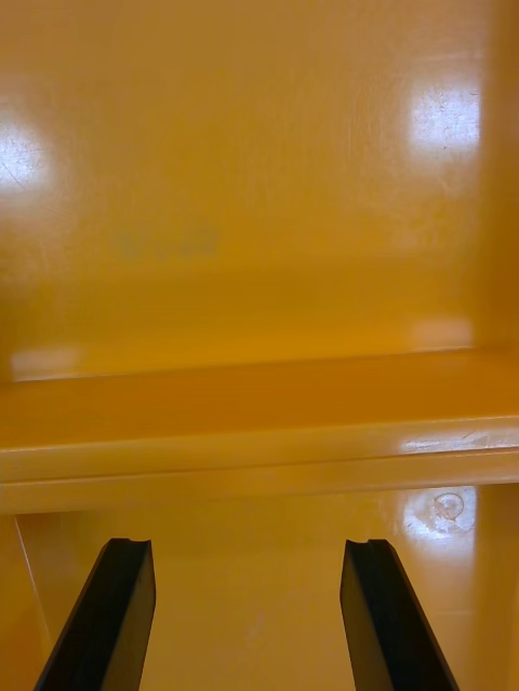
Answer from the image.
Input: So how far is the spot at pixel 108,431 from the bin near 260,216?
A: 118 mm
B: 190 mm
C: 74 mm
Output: A
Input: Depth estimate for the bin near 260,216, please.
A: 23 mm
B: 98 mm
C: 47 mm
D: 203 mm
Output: D
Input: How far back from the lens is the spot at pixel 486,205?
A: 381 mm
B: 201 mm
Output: B
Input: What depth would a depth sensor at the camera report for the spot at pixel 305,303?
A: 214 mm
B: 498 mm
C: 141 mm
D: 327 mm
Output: A
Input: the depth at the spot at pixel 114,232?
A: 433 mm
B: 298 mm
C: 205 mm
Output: C
